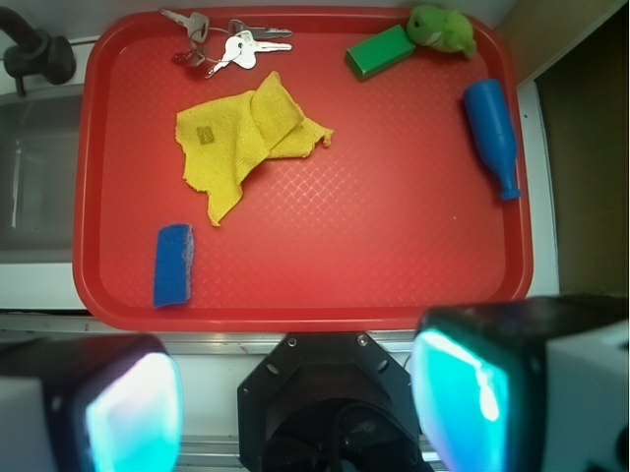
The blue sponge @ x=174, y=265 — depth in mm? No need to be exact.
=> 294
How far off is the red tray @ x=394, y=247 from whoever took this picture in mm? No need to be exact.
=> 311
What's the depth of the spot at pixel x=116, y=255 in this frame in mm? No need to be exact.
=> 307
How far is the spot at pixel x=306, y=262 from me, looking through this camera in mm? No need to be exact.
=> 309
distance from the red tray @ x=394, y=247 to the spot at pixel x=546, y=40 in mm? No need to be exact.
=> 233
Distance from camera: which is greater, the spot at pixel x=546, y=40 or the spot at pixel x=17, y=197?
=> spot at pixel x=17, y=197
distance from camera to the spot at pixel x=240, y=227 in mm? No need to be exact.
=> 311
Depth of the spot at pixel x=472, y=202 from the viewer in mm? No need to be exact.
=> 316
